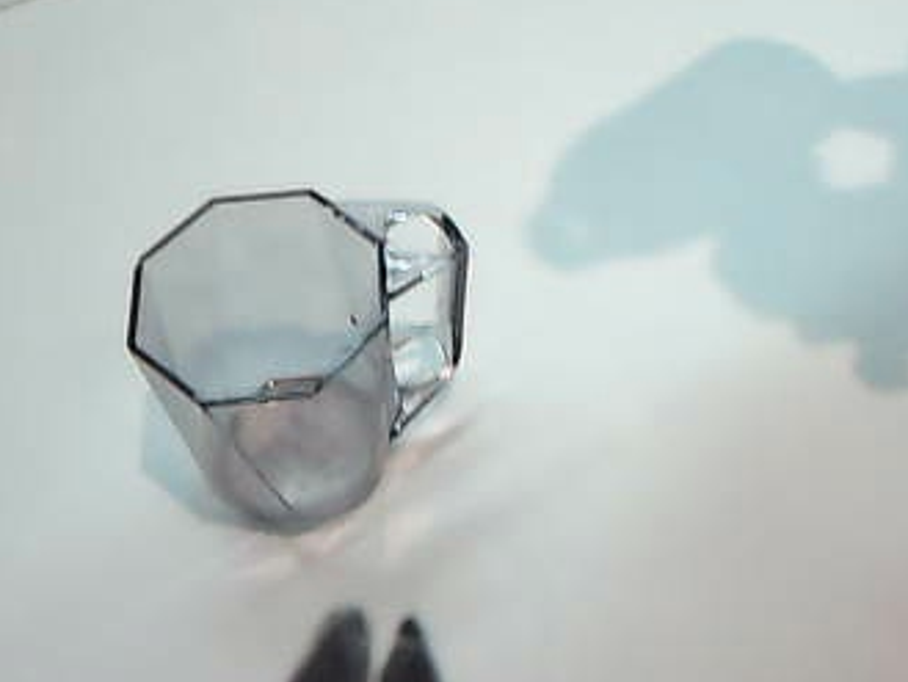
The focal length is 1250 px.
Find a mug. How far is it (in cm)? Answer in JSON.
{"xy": [296, 318], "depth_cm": 45.8}
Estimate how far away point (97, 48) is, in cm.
60.3
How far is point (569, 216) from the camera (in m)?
0.534
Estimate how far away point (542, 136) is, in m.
0.564
